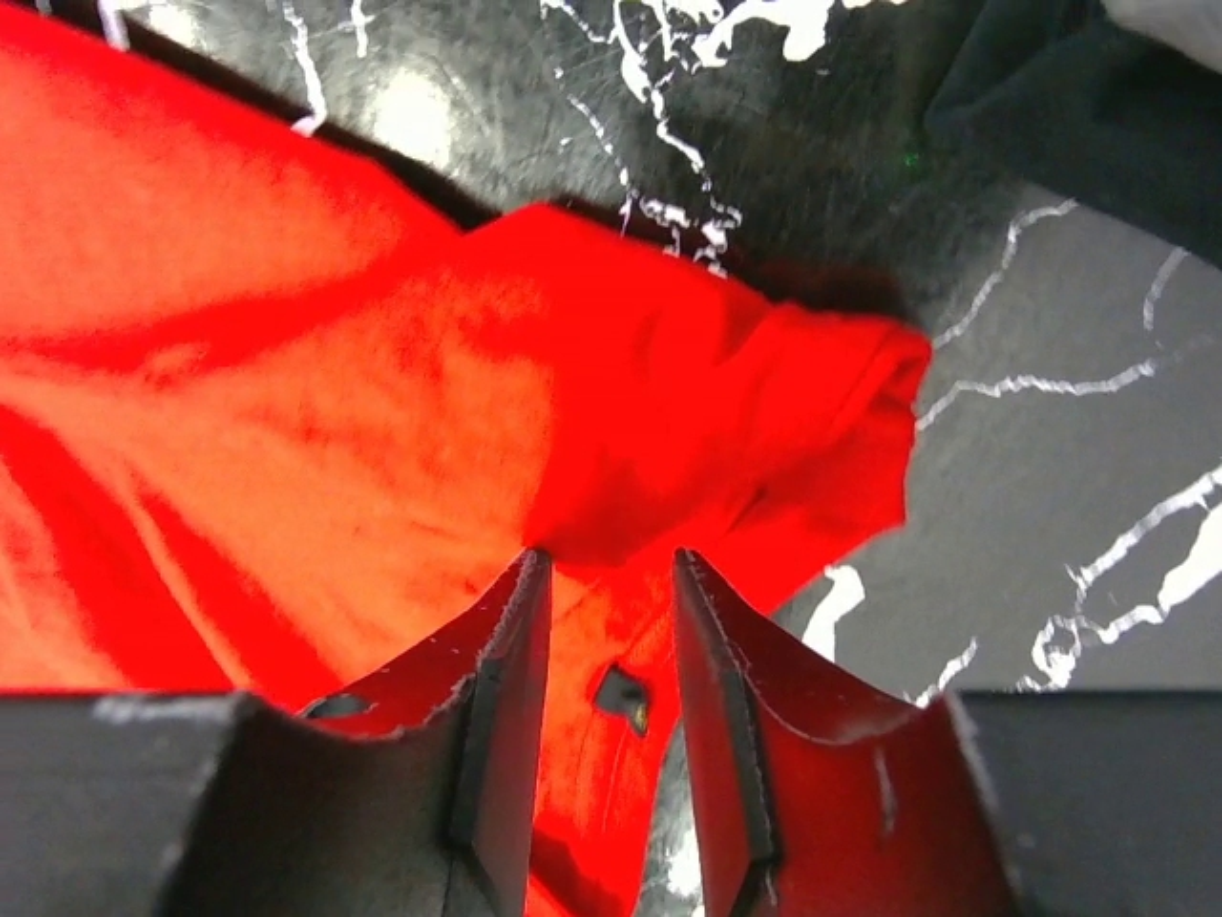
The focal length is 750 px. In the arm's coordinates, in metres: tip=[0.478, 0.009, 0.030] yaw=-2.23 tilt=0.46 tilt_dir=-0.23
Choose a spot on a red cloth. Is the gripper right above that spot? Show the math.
Red cloth: pixel (298, 405)
Spot straight below the gripper: (618, 540)
Error right in the image: about -0.068 m
Error up in the image: about 0.026 m
Image right, in the arm's axes = (cos(yaw), sin(yaw)) = (cos(-2.23), sin(-2.23)) = (-0.612, -0.790)
Image up, in the arm's axes = (-sin(yaw), cos(yaw)) = (0.790, -0.612)
Move = error right * image right + error up * image up = -0.068 * (-0.612, -0.790) + 0.026 * (0.790, -0.612) = (0.062, 0.038) m
Target = tip + move = (0.478, 0.009) + (0.062, 0.038) = (0.540, 0.047) m
Length of the move = sqrt(0.062^2 + 0.038^2) = 0.073 m
Lined up (within 0.02 m)? 0.073 >= 0.02, so no
